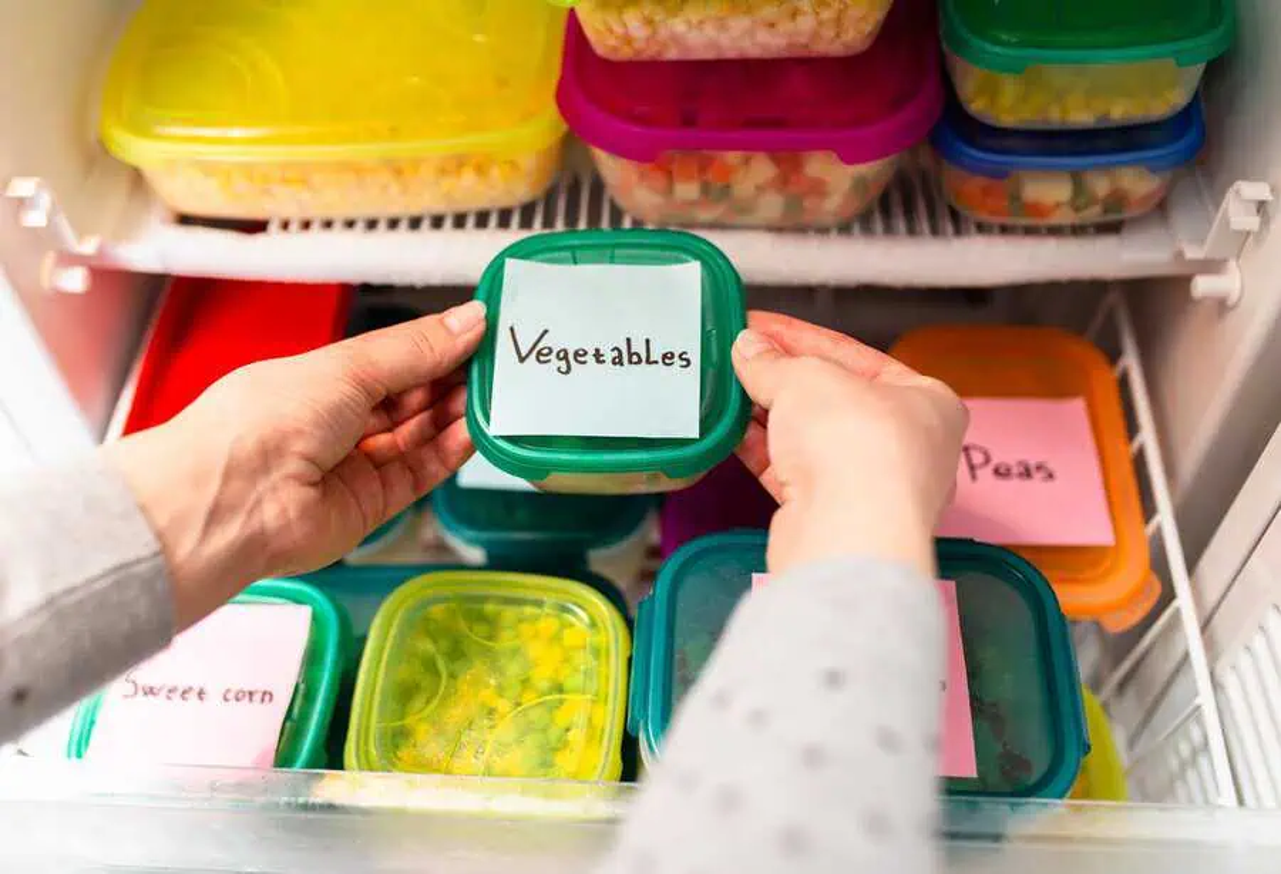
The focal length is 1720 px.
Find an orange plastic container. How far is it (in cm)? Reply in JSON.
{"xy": [1059, 375], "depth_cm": 73.3}
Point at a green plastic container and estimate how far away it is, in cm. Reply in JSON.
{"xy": [991, 642], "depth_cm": 60.4}
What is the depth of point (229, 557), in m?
0.546
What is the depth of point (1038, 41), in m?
0.600
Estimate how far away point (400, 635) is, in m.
0.655
